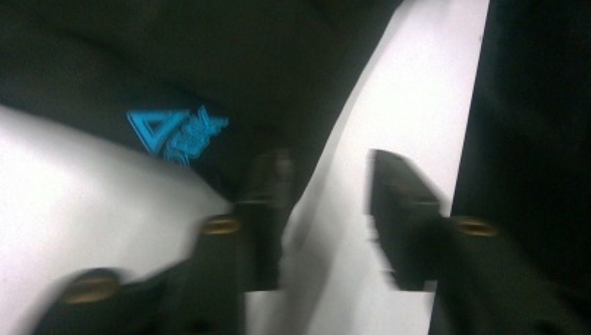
Where along the depth axis is the surface at [433, 256], counting from the camera? Write numbers in words. -> three inches
Does the surface at [390, 257] lie farther from the camera than the surface at [123, 222]? Answer yes or no. -> no
I want to know how far the surface at [357, 38] is from the camera. Write numbers in words. -> seven inches
